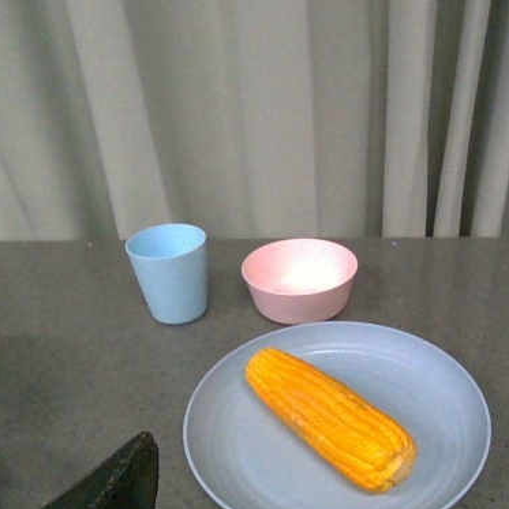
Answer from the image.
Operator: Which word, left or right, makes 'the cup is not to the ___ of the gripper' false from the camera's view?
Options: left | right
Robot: left
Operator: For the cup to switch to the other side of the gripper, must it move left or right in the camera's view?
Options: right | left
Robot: right
